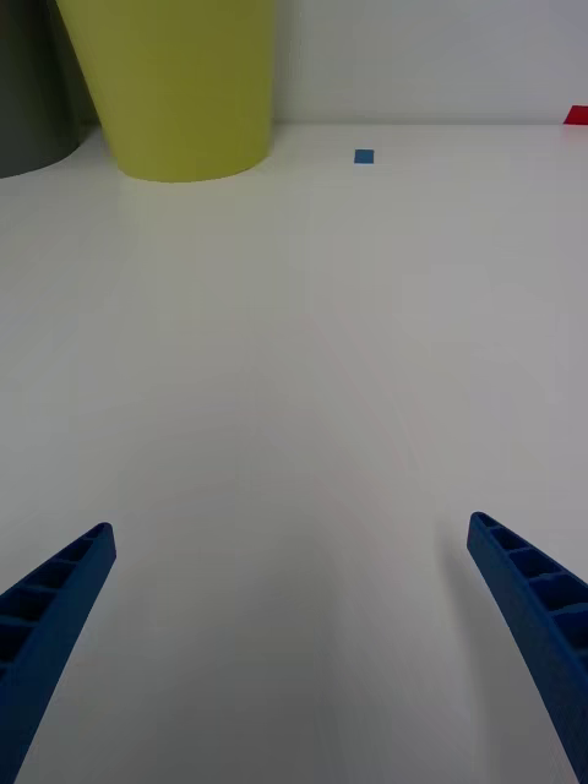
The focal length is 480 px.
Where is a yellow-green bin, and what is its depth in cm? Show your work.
Location: (164, 91)
Edges: (90, 90), (271, 90)
Size in pixels = 271 - 90 = 181 px
True size ~ 15.7 cm
Depth = focal length * true size / size in pixels = 480 * 15.7 / 181 = 41.6 cm
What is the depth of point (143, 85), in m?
0.38
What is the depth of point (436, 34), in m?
0.48
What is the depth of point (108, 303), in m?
0.30
